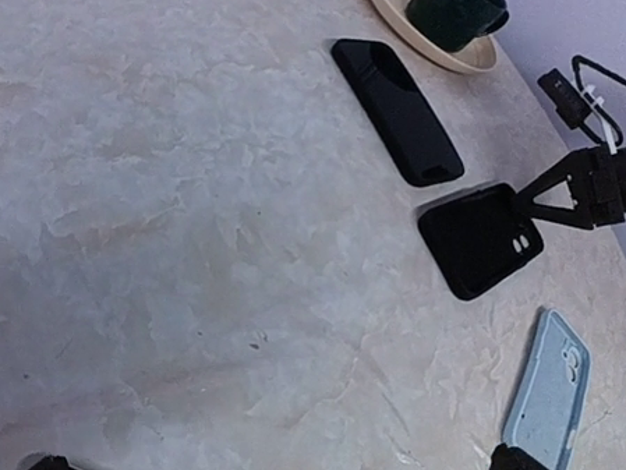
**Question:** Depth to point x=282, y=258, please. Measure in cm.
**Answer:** 29.0

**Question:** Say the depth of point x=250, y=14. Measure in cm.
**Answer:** 38.4

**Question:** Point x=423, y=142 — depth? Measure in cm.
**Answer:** 40.3

